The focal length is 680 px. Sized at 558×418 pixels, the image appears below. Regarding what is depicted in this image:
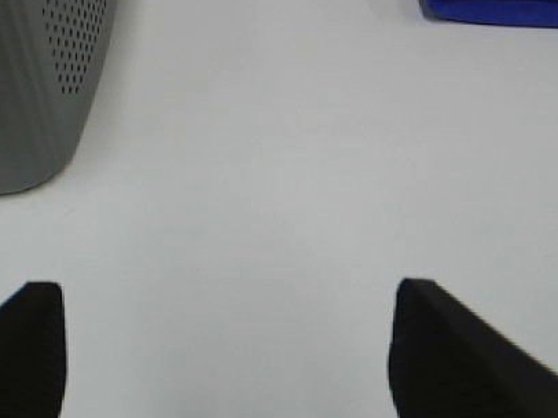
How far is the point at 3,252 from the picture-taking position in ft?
1.36

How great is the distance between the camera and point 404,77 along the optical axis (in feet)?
1.69

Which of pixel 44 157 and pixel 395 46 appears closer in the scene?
pixel 44 157

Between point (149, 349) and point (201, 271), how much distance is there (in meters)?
0.06

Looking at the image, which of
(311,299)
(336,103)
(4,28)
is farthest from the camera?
(336,103)

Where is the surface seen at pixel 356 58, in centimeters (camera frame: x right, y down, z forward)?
(6.0, -11.7, 52.6)

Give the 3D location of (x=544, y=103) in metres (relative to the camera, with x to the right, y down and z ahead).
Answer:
(0.191, -0.077, 0.504)

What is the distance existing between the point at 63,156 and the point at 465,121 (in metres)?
0.28

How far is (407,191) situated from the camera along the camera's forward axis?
0.45 metres

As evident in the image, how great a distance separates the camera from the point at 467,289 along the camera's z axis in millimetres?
414

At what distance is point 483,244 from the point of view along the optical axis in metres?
0.43

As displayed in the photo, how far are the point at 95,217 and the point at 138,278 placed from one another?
0.05m

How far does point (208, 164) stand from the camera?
46.0 centimetres

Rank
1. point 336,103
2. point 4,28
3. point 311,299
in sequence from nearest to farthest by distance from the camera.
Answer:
1. point 4,28
2. point 311,299
3. point 336,103

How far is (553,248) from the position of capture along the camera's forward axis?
0.43 metres

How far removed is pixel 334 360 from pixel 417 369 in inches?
10.98

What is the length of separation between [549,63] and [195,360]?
34.9cm

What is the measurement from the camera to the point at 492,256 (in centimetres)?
42.8

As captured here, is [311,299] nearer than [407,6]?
Yes

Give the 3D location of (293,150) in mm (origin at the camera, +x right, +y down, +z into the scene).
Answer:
(10, -41, 470)

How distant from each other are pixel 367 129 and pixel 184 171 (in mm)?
133

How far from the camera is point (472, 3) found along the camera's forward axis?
0.55 m

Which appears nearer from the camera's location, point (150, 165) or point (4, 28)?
point (4, 28)
